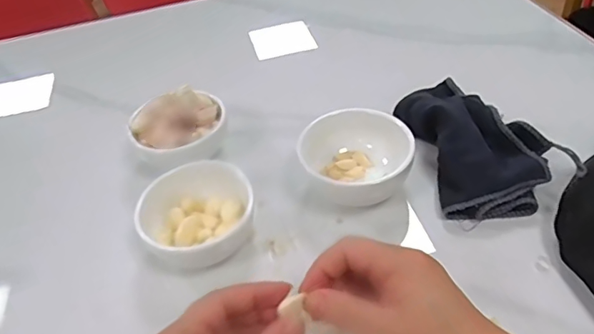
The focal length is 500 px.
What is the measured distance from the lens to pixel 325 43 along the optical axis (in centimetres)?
68.9

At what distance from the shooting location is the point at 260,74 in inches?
29.05

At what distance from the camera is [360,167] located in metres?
0.45

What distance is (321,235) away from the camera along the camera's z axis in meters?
0.42

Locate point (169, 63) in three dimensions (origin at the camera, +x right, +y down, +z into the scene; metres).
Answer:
(-0.187, -0.153, 0.734)

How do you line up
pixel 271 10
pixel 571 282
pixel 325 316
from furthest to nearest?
1. pixel 271 10
2. pixel 571 282
3. pixel 325 316

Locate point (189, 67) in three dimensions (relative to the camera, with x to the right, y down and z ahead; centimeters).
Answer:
(-16.0, -14.8, 74.1)

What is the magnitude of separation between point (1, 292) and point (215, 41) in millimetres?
452

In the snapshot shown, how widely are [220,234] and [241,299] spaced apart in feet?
0.40

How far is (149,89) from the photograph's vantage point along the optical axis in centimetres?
73.6

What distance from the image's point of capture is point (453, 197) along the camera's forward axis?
1.341 feet

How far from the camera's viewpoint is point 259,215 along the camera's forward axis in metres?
0.45

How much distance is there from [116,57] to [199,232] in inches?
16.30

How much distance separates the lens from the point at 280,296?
291mm

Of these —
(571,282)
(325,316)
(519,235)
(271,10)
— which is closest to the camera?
(325,316)

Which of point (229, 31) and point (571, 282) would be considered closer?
point (571, 282)

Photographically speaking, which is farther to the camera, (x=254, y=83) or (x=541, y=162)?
(x=254, y=83)

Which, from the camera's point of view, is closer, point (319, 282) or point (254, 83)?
point (319, 282)

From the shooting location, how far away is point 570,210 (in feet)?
1.20

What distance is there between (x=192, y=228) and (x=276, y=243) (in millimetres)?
70

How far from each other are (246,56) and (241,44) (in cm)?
1.9

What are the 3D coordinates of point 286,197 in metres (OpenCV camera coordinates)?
(-0.010, 0.027, 0.449)

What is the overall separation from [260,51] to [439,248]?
0.44 metres
